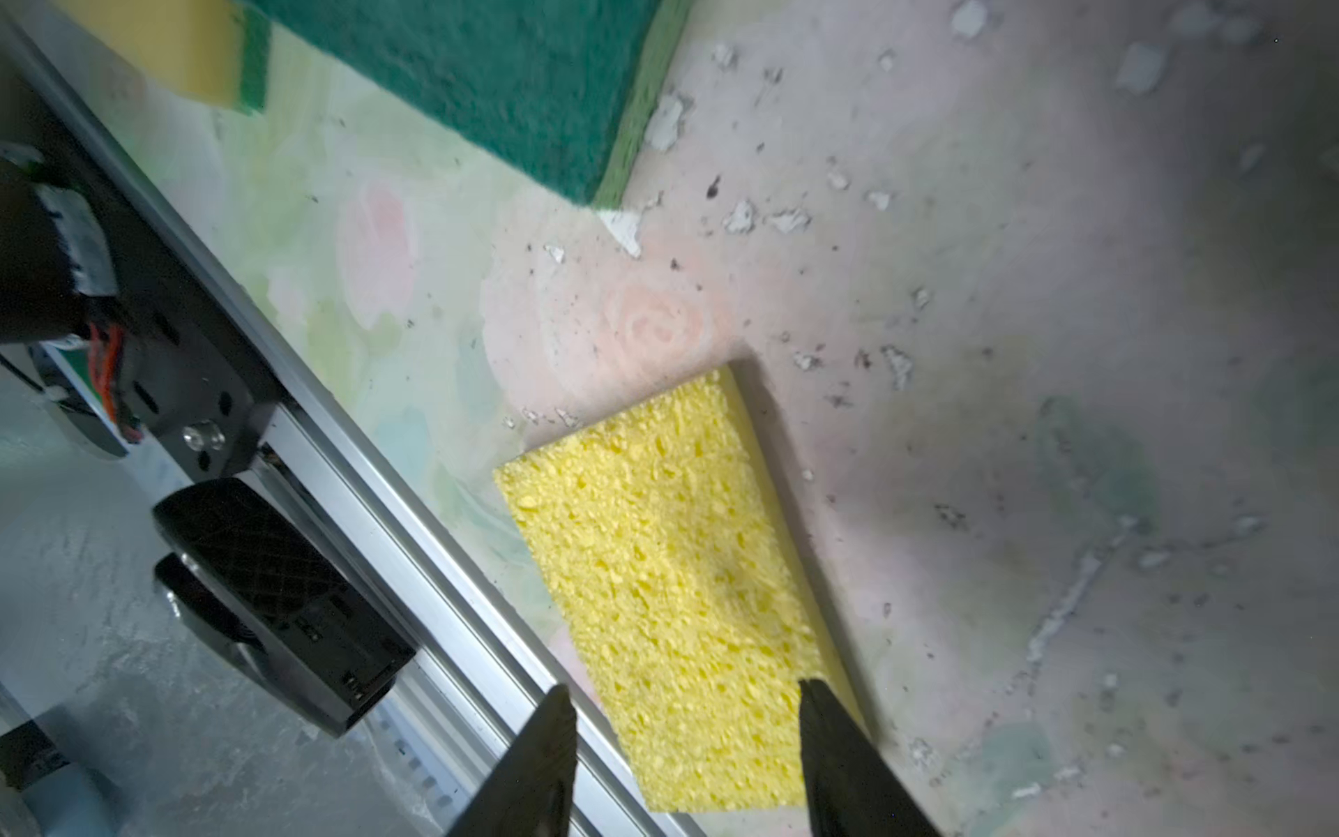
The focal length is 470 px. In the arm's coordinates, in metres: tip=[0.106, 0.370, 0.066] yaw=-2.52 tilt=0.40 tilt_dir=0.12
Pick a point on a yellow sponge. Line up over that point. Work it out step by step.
Yellow sponge: pixel (644, 503)
Where the gripper would land: (722, 603)
Error right in the image ≈ -0.022 m
Error up in the image ≈ 0.023 m
Image right, in the arm's axes = (cos(yaw), sin(yaw)) = (cos(-2.52), sin(-2.52)) = (-0.813, -0.582)
Image up, in the arm's axes = (-sin(yaw), cos(yaw)) = (0.582, -0.813)
Move = error right × image right + error up × image up = -0.022 × (-0.813, -0.582) + 0.023 × (0.582, -0.813) = (0.031, -0.006) m
New position = tip + move = (0.106, 0.370) + (0.031, -0.006) = (0.137, 0.364) m
Length of the move = √(0.031² + (-0.006)²) = 0.032 m
Lined up before the move (within 0.02 m)? 0.032 ≥ 0.02, so no
